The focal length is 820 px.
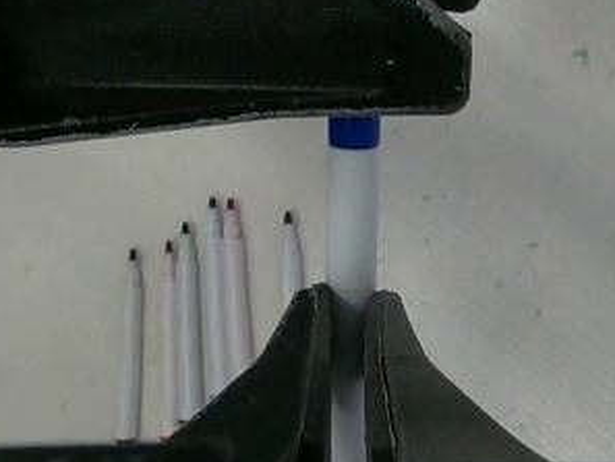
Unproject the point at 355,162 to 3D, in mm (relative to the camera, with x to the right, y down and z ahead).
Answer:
(8, -11, 133)

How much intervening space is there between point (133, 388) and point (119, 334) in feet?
0.08

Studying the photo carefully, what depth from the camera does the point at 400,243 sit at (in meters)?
0.32

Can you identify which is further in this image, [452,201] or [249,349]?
[249,349]

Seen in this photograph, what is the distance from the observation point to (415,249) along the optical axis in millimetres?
312

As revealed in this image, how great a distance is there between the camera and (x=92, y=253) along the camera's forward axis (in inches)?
15.26

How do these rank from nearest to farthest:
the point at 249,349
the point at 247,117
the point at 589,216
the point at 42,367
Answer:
the point at 247,117 → the point at 589,216 → the point at 249,349 → the point at 42,367

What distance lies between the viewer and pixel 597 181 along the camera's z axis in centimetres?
28.0

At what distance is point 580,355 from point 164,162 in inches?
7.66

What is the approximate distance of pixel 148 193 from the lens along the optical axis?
37.2 centimetres

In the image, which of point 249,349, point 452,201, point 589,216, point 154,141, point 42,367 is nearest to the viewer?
point 589,216

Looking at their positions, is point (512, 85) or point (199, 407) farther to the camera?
point (199, 407)

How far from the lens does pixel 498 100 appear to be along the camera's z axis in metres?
0.30

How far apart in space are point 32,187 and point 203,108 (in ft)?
1.01

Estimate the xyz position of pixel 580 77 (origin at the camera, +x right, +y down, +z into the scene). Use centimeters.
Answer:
(9.7, -5.5, 28.2)

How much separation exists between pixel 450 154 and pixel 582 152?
49 mm

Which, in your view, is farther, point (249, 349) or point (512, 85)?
point (249, 349)

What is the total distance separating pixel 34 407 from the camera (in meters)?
0.41

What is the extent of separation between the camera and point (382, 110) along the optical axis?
0.401 feet

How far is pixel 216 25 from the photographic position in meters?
0.12

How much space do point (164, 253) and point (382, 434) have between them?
0.963ft

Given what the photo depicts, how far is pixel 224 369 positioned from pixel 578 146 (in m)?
0.17

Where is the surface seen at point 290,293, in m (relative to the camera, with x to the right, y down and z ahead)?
(-0.006, 0.025, 0.335)
